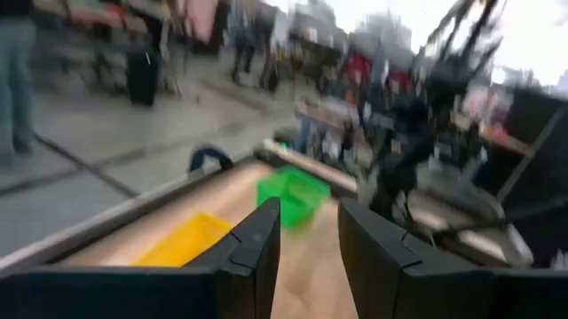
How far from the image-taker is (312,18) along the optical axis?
15.335 feet

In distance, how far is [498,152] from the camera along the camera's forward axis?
11.929 feet

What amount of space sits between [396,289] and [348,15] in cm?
465.5

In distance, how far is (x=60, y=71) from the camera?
3306 mm

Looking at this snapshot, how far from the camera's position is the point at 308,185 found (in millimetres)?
675

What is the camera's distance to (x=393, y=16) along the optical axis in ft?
11.70

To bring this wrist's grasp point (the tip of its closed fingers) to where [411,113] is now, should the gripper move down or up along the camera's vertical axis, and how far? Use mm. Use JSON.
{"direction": "up", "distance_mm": 105}

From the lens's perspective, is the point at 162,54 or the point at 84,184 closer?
the point at 84,184

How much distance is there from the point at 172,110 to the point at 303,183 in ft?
10.87

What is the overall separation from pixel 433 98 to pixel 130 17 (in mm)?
3759

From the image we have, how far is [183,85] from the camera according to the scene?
4.69 metres

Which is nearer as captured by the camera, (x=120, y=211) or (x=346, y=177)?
(x=120, y=211)

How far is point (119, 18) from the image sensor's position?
123.59 inches

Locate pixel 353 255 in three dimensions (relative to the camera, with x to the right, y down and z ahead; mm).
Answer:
(20, 28, 86)

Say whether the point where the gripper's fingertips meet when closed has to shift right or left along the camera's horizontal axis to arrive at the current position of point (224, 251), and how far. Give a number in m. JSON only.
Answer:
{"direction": "left", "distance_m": 0.024}

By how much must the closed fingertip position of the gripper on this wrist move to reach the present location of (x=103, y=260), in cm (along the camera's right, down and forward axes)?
(-24.2, 10.6, 25.3)

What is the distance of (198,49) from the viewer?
5.83m

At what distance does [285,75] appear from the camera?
5359mm

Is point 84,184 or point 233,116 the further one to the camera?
point 233,116

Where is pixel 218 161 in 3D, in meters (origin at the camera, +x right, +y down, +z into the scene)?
(-0.160, 0.000, 0.689)

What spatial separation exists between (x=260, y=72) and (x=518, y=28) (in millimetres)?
3915

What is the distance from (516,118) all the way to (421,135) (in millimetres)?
3954

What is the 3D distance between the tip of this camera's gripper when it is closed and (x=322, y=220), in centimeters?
53.7

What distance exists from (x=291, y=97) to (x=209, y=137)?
2.62 m

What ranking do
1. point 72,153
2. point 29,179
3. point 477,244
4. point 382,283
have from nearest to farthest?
point 382,283
point 477,244
point 29,179
point 72,153

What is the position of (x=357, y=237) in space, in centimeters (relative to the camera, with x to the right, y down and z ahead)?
(2.0, 2.2, 8.2)

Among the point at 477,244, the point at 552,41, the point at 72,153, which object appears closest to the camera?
the point at 477,244
